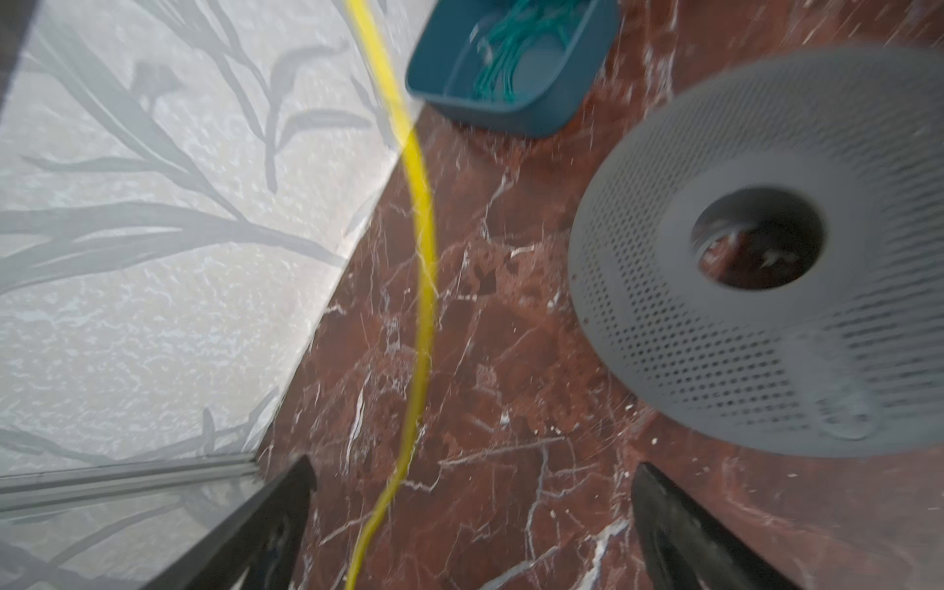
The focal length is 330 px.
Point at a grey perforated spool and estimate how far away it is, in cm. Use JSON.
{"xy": [804, 367], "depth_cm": 15.2}
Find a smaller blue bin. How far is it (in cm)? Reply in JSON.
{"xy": [467, 23], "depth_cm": 44.3}
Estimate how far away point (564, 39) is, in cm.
36.1
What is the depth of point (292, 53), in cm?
41.7
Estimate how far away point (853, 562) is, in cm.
17.3
